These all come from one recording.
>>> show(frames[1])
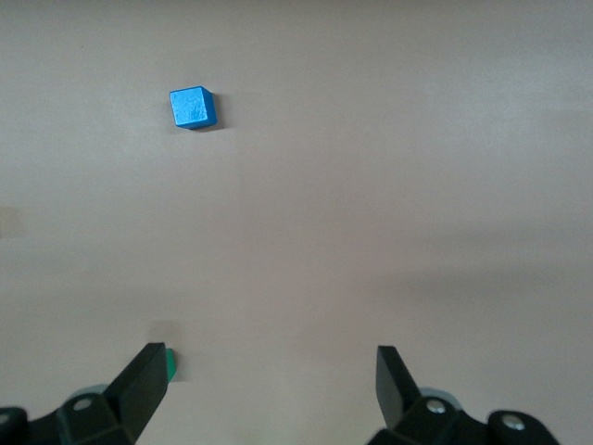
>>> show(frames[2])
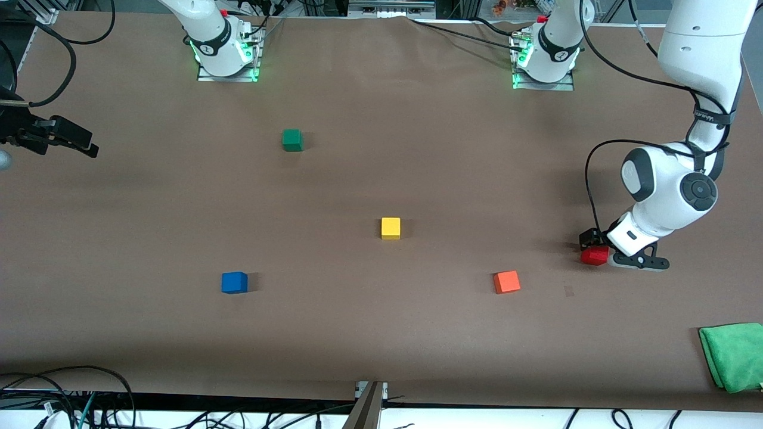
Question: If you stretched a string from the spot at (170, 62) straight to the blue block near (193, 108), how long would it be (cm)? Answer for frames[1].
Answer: Around 10.1 cm

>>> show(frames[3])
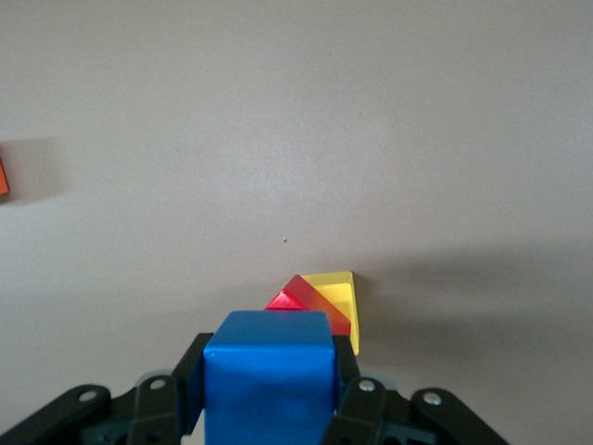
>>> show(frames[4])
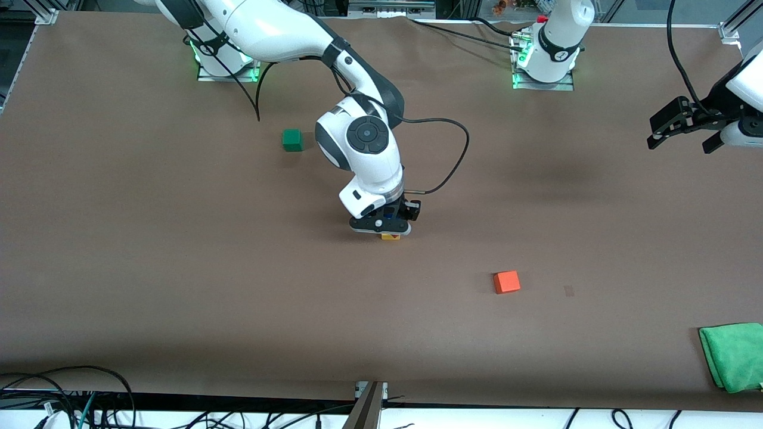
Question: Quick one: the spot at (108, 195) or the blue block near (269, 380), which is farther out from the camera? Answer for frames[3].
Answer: The spot at (108, 195)

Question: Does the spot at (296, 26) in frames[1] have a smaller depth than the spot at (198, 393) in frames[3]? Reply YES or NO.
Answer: NO

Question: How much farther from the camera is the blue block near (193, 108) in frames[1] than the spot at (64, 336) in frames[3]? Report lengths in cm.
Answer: 18.6 cm

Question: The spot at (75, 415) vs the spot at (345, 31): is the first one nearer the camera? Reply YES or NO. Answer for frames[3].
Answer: YES

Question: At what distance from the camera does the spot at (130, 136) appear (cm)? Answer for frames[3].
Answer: Around 30.3 cm

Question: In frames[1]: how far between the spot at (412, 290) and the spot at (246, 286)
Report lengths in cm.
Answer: Around 27.7 cm

